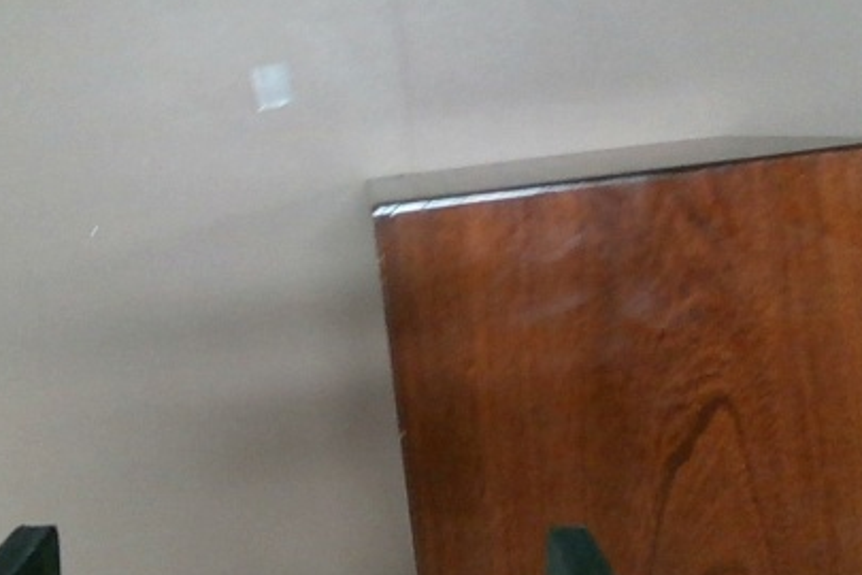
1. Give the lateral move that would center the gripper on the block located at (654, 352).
6.0 in to the right
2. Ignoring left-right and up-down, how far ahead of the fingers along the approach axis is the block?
9.1 in
